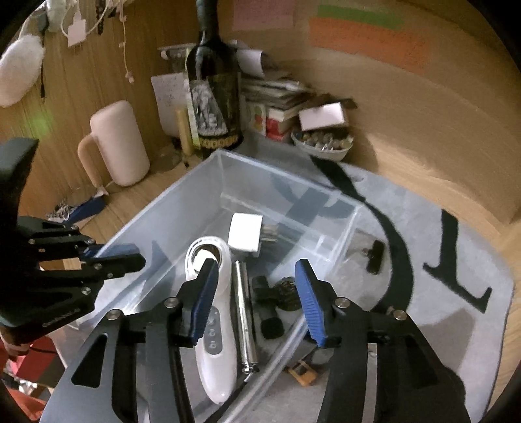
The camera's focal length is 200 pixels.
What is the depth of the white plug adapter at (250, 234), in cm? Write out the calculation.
True size ≈ 4.9 cm
Edge pixels: (229, 230), (276, 239)
Apparent size = √((276 − 229)² + (239 − 230)²) = 48 px
Distance = focal length × true size / apparent size = 200 × 4.9 / 48 = 20.4 cm
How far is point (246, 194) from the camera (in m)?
0.236
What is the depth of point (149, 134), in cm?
36.8
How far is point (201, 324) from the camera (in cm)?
7.4
